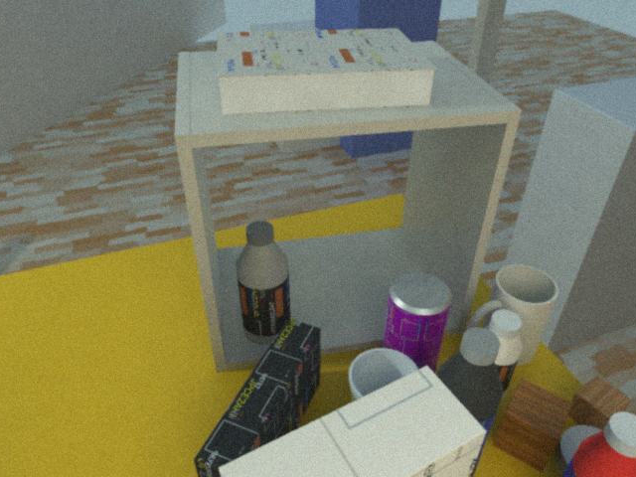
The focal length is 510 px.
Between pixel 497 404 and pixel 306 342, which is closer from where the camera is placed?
pixel 497 404

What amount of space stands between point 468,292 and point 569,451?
7.69 inches

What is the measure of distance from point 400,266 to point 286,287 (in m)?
0.22

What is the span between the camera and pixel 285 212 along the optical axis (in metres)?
2.48

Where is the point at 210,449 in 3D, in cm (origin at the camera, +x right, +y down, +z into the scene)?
(-8.9, 17.5, 42.9)

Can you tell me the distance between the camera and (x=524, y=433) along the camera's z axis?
1.627 feet

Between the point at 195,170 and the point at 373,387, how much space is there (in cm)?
29.8

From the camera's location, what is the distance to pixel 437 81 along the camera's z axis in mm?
535

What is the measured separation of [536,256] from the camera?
5.594 ft

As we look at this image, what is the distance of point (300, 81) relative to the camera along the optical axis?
45.4 centimetres

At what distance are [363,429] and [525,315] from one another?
32.0 cm

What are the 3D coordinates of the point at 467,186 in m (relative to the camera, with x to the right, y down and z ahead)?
(0.170, -0.059, 0.578)

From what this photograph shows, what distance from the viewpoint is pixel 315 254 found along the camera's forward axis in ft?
2.52

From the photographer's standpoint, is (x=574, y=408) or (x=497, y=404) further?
(x=574, y=408)

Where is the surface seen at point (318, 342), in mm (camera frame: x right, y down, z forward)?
(1, 110, 544)

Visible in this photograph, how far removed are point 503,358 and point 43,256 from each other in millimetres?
2145

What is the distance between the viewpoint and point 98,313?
685 mm

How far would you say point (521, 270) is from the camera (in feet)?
2.01

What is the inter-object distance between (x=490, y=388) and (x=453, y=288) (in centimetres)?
23.5

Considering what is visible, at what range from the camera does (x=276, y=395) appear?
0.47 metres
